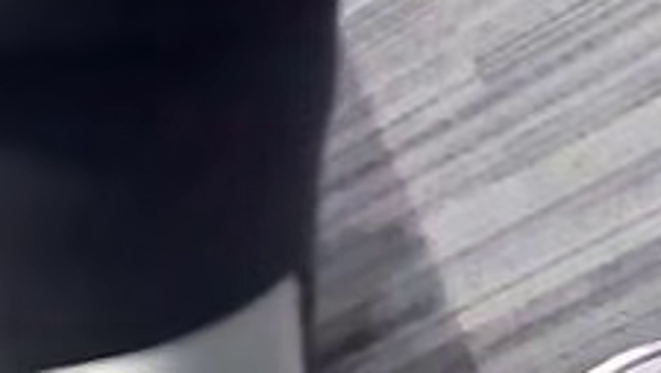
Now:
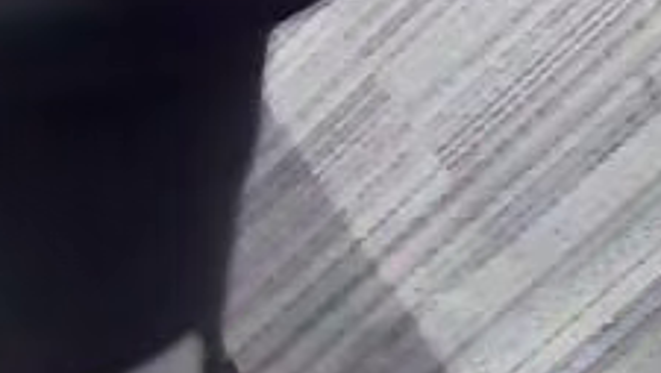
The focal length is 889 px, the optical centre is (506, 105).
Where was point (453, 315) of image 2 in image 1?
[458, 222]
